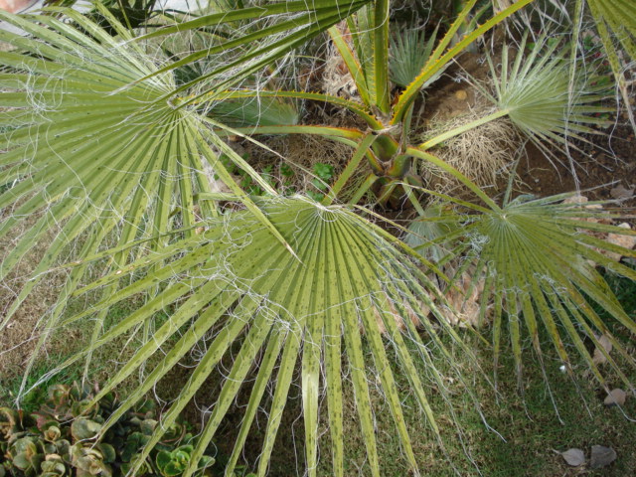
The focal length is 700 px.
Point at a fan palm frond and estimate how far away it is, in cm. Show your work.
Location: (550, 275)
Opposite edges: (500, 210), (631, 387)
Size in the image = sqrt((631 - 500)**2 + (387 - 210)**2) = 220 px
Physical size ~ 55.0 cm
Depth = focal length * physical size / size in the image = 700 * 55.0 / 220 = 175.0 cm
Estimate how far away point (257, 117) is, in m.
2.280
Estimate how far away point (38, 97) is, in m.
1.675
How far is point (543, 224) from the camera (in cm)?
175.1
